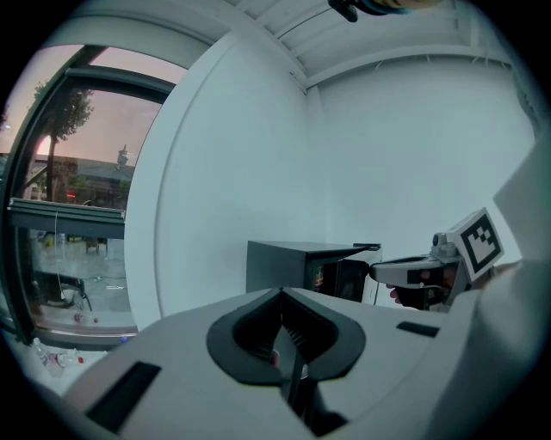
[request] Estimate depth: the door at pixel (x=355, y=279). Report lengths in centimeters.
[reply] approx. 17.3 cm
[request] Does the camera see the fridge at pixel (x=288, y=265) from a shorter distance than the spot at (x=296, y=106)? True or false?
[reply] true
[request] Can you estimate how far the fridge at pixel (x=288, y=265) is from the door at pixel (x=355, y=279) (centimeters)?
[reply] approx. 15.2 cm
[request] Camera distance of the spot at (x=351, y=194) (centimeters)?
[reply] approx. 83.0 cm
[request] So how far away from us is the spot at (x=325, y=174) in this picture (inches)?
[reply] approx. 36.2 in
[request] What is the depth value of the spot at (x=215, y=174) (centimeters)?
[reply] approx. 47.7 cm
